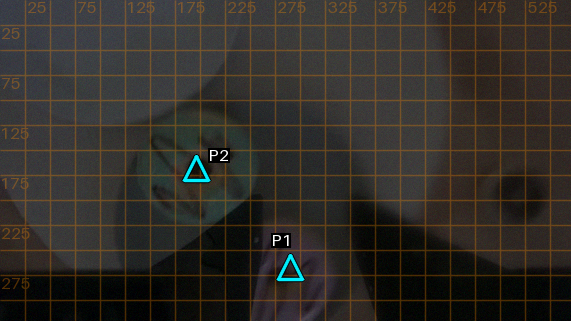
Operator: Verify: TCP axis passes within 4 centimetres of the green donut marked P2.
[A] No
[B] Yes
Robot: [A]
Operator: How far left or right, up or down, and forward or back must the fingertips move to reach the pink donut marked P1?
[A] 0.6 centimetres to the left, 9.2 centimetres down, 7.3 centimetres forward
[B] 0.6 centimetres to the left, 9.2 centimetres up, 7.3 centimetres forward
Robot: [A]
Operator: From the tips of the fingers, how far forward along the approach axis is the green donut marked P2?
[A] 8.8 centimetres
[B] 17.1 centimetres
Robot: [A]
